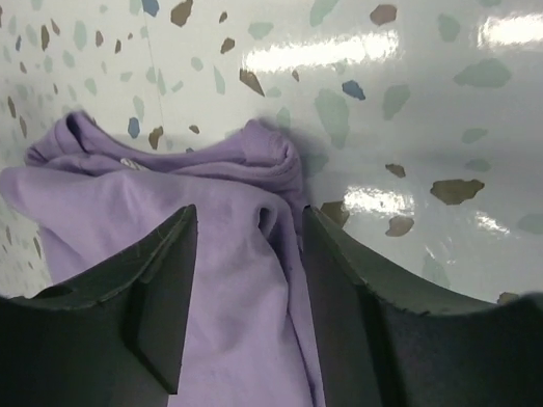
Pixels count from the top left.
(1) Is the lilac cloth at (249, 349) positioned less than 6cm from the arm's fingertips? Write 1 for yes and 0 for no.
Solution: 0
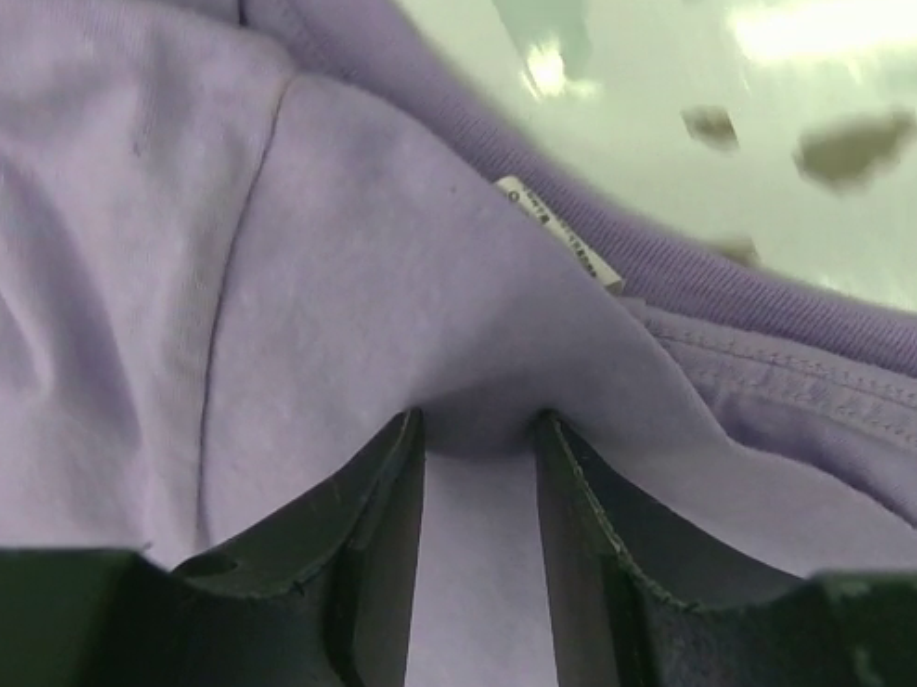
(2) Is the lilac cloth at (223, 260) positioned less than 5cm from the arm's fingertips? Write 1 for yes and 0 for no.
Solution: 0
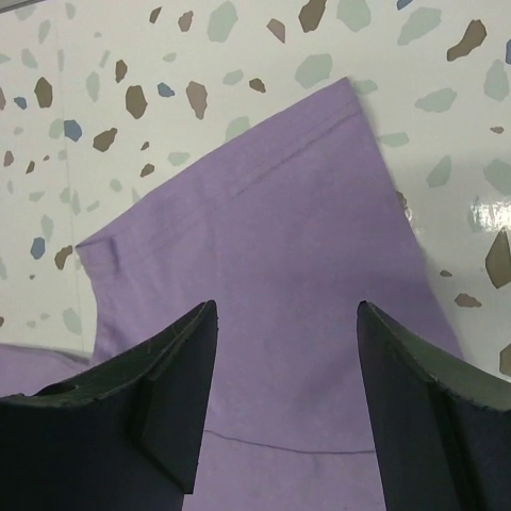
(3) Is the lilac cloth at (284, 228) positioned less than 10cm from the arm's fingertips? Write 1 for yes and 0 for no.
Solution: 1
